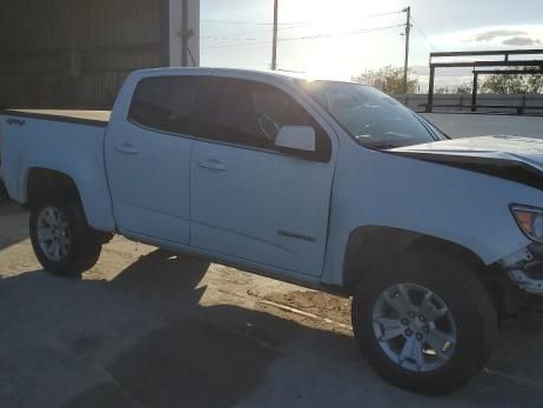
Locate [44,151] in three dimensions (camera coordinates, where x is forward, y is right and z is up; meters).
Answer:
(5.52, -2.09, 0.49)

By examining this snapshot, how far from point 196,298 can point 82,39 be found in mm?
15887

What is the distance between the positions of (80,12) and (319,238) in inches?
686

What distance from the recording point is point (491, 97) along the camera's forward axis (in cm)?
1291

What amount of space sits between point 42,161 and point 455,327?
4005 millimetres

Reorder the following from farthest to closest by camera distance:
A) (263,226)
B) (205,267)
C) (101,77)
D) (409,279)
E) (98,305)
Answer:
(101,77)
(205,267)
(98,305)
(263,226)
(409,279)

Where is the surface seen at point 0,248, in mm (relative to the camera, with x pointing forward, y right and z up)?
(6776, -3049, -504)

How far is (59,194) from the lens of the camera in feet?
18.2

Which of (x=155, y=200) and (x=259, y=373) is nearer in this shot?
(x=259, y=373)

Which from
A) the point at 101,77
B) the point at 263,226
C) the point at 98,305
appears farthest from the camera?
the point at 101,77

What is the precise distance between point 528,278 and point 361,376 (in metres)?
1.21

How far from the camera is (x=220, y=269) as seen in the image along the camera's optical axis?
6035 millimetres

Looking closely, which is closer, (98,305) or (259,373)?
(259,373)

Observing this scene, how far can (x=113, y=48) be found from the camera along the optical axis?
17877 mm

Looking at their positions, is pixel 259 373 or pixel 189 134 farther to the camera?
pixel 189 134

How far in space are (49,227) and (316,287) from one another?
9.79ft

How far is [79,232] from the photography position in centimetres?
539

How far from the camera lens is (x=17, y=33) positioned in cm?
2124

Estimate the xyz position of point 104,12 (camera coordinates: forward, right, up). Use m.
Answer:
(18.08, -5.05, 5.78)

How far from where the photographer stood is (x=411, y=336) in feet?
11.4

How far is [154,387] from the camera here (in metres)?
3.51

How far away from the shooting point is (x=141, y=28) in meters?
16.9

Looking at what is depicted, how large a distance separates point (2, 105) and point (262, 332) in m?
20.2
